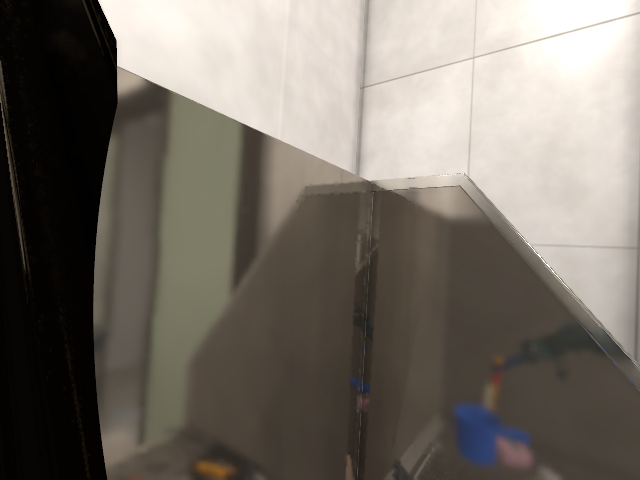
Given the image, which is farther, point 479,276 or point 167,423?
point 479,276

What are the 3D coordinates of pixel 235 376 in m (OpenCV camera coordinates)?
(-0.116, 0.188, 0.449)

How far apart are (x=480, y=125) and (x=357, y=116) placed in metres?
0.343

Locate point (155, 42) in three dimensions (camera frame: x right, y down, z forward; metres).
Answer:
(-0.240, -0.289, 0.478)

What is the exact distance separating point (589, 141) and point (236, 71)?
70.3cm

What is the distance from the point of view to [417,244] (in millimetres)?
692

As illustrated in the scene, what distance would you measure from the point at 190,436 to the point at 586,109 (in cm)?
89.6

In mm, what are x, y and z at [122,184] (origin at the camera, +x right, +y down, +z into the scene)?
(-196, -55, 325)

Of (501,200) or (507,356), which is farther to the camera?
(501,200)

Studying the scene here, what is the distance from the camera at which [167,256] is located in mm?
365

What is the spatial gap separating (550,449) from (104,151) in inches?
29.29

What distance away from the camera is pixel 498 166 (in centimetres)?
74.6

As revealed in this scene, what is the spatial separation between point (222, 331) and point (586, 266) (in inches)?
27.23

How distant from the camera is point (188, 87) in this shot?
1.713 feet

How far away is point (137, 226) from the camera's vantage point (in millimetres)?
338

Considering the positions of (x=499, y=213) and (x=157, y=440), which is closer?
(x=157, y=440)

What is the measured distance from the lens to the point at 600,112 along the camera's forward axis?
0.647 m

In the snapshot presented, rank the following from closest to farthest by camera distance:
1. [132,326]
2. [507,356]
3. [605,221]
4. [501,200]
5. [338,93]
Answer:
[132,326] < [507,356] < [605,221] < [501,200] < [338,93]

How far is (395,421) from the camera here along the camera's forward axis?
696 millimetres

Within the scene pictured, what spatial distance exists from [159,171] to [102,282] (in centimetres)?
12.7

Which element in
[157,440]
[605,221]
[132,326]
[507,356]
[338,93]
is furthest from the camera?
[338,93]

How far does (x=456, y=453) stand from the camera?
2.046ft

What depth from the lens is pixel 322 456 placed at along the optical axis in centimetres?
63.0
